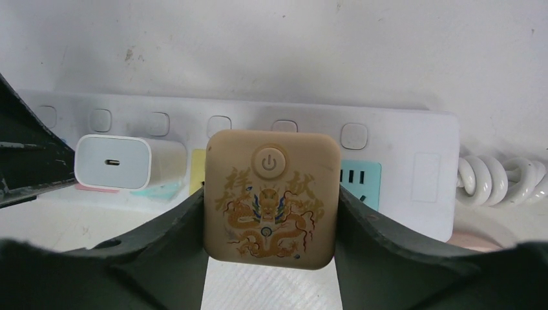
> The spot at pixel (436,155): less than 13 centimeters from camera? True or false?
False
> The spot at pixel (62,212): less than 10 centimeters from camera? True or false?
False
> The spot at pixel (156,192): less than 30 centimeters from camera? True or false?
True
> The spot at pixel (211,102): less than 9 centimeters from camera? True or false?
False
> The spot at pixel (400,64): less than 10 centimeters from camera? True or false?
False
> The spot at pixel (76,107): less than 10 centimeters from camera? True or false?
False
